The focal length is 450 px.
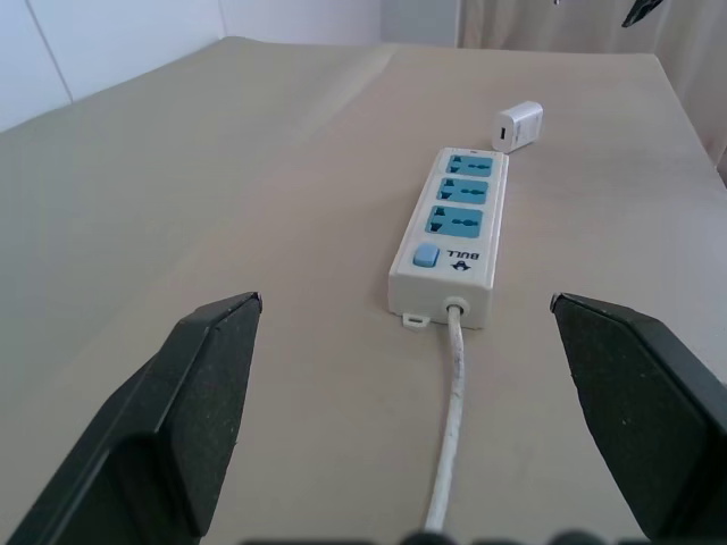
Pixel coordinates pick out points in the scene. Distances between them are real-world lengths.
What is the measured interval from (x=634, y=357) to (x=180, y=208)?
0.363m

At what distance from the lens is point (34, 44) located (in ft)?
1.745

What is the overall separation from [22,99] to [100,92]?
112mm

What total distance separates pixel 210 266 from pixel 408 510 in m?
0.205

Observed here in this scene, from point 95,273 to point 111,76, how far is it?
1.534 feet

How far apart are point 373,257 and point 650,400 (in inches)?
9.58

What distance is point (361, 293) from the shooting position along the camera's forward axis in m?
0.279

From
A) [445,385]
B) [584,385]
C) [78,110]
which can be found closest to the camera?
[584,385]

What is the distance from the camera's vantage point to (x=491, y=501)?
178mm

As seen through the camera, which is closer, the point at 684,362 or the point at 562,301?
the point at 684,362

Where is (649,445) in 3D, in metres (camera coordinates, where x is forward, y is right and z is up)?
(0.069, 0.045, -0.027)

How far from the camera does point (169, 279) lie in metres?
0.298

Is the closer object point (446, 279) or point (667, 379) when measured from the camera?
point (667, 379)

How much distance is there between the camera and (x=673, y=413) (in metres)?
0.064

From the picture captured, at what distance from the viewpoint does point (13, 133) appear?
51.6 centimetres

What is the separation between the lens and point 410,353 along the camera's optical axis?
0.239 meters

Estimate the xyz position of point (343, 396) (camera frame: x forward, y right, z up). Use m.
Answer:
(0.219, -0.010, -0.060)

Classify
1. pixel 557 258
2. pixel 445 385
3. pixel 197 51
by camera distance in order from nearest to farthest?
pixel 445 385, pixel 557 258, pixel 197 51

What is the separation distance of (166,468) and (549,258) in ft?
0.931

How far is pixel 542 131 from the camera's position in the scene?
45.7cm

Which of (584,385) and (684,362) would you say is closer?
(684,362)

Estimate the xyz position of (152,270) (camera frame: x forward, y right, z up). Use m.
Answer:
(0.307, -0.145, 0.002)

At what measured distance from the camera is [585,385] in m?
0.087
